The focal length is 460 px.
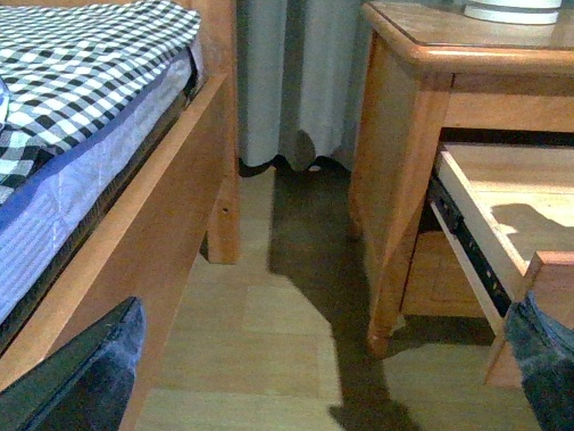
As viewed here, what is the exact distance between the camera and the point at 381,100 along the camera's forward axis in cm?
68.0

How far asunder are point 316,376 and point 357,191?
0.362 meters

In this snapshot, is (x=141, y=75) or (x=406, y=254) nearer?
(x=141, y=75)

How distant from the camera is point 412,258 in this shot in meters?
0.614

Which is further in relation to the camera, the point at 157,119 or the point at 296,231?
the point at 296,231

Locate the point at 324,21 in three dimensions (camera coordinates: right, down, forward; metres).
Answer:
(0.083, -0.430, 1.007)

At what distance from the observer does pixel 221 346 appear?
0.720 m

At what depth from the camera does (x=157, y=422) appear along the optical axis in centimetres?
60.6

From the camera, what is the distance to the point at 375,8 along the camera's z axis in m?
0.706

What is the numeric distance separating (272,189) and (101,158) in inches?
32.81

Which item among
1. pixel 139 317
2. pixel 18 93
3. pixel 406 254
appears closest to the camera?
pixel 139 317

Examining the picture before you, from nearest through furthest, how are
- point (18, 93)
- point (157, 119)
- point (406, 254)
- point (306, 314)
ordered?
point (18, 93), point (157, 119), point (406, 254), point (306, 314)

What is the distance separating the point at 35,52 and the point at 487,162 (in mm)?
497

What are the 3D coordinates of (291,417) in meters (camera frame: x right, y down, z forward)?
(0.006, 0.280, 0.622)

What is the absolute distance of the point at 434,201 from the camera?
532 millimetres

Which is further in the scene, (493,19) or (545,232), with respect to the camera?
(493,19)

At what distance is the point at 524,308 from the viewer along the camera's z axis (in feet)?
0.322

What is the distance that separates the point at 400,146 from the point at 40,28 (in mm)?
446

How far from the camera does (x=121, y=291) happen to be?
326mm

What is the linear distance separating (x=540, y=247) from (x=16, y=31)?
619 mm

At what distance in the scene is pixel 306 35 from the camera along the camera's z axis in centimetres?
101.3

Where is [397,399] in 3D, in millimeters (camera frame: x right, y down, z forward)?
(159, 266, 651)

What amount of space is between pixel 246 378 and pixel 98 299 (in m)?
0.433
